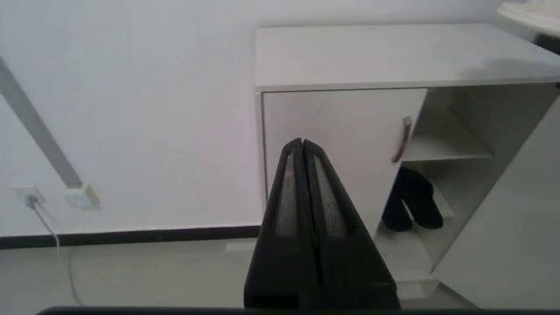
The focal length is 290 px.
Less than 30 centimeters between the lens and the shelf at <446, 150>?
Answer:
no
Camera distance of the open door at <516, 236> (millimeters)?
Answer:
The depth of the open door at <516, 236> is 639 millimeters.
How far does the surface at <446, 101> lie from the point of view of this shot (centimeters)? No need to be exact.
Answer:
Along the camera's viewing axis, the surface at <446, 101> is 79 centimeters out.
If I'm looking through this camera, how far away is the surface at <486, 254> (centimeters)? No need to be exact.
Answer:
Measured from the camera, the surface at <486, 254> is 71 centimeters away.
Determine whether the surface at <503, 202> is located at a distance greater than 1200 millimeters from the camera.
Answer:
no
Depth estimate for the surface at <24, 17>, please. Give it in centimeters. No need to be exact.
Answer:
The distance between the lens and the surface at <24, 17> is 59 centimeters.
